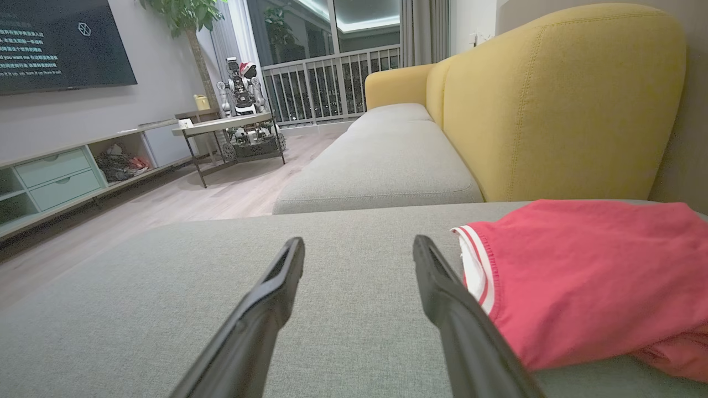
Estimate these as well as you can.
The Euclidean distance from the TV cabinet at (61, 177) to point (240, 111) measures 1.41 m.
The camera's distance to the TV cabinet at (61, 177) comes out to 1.70 m.
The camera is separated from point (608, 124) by 0.46 m.
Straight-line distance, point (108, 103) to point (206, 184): 1.11 m.
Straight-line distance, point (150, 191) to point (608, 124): 2.76 m.
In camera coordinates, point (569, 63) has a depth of 0.45 m.
